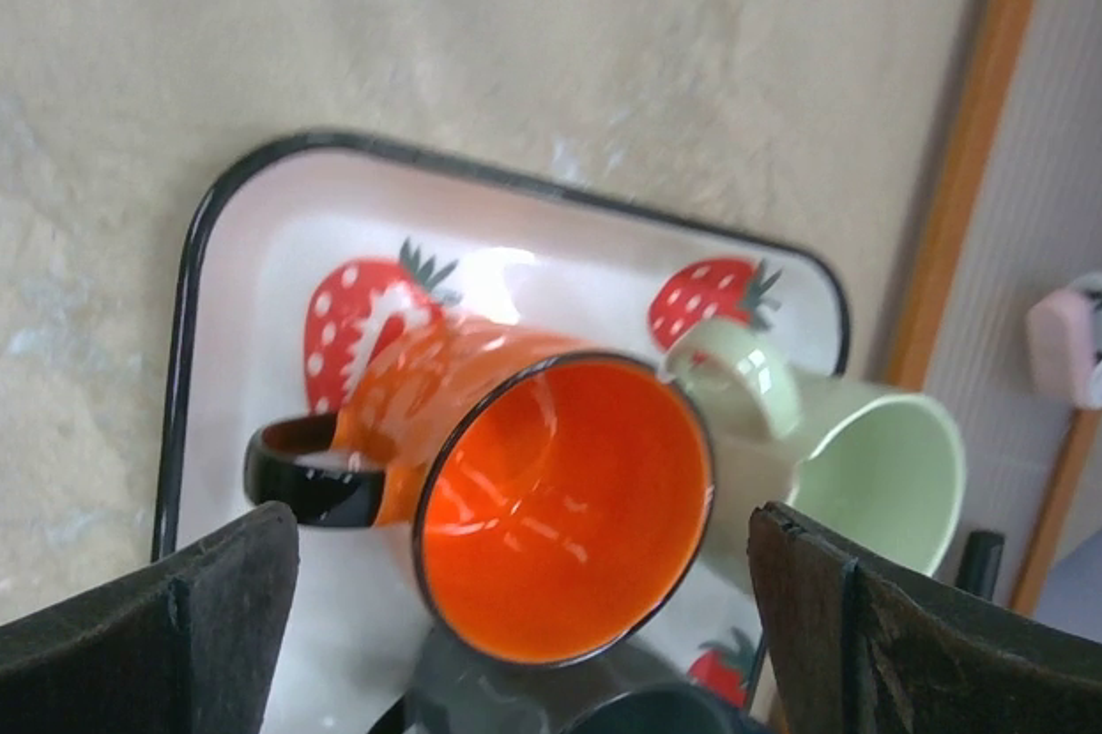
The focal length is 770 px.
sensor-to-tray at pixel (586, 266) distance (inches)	10.9
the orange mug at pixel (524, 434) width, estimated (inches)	2.8
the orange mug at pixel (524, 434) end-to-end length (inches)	4.4
